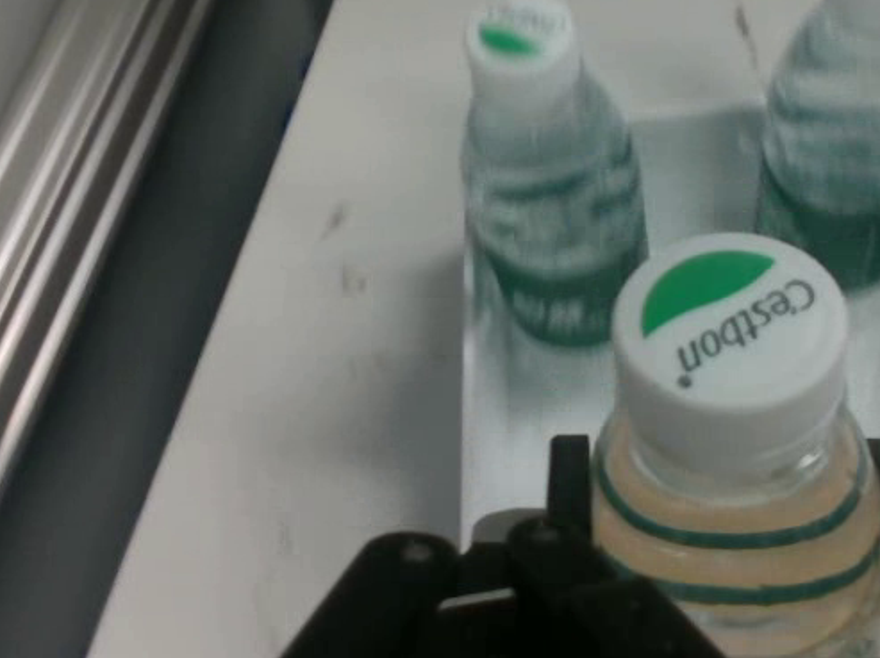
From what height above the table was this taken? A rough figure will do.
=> 412 mm
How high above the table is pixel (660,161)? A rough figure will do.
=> 49 mm
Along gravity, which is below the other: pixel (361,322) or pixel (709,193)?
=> Pixel (361,322)
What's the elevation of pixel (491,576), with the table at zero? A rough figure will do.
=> 277 mm
